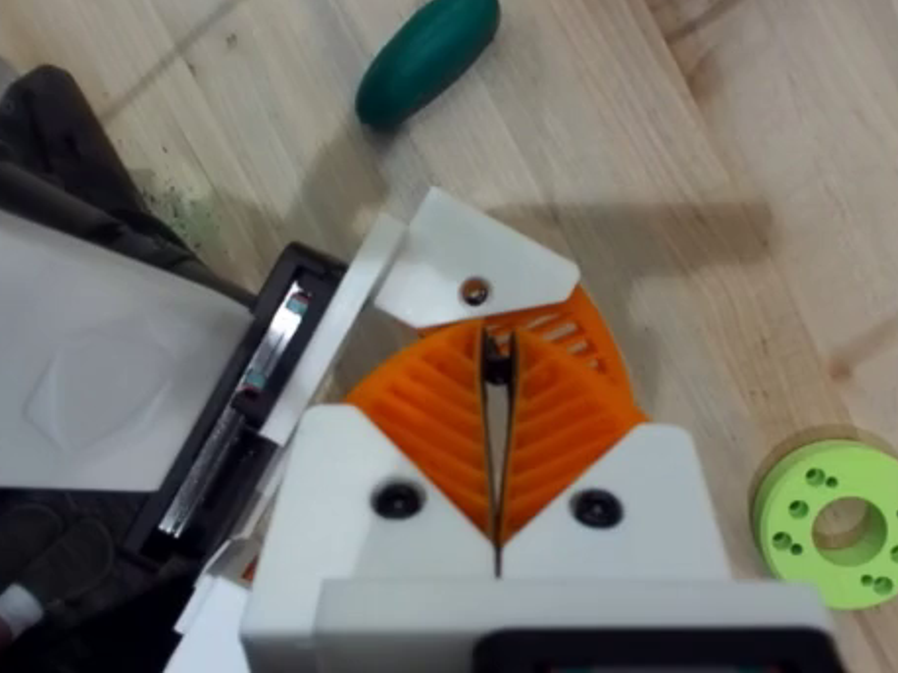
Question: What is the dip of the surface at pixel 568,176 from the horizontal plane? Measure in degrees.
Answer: 0

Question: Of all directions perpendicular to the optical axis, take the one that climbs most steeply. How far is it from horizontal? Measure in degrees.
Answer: 10

